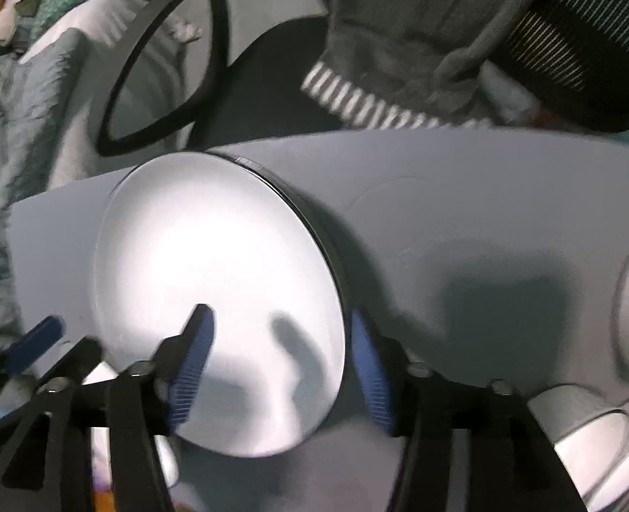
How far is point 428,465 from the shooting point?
48mm

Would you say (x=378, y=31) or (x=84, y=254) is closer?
(x=84, y=254)

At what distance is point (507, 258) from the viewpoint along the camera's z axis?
138mm

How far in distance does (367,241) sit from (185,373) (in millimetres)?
109

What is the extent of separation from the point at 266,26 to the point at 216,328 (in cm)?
103.4

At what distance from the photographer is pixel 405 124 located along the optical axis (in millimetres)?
316

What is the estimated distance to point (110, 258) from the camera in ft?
0.52

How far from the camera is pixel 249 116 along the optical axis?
0.37 meters

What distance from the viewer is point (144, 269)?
168 millimetres

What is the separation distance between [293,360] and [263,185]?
0.09 metres

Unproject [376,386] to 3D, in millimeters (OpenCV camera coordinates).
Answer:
(21, 42, 88)

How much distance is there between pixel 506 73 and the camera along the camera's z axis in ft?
0.81

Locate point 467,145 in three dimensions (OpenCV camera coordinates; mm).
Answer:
(82, -56, 133)

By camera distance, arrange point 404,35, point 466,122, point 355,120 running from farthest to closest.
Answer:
1. point 355,120
2. point 466,122
3. point 404,35

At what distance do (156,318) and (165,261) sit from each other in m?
0.04

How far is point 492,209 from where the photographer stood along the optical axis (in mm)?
136

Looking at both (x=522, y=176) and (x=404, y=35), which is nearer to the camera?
(x=522, y=176)

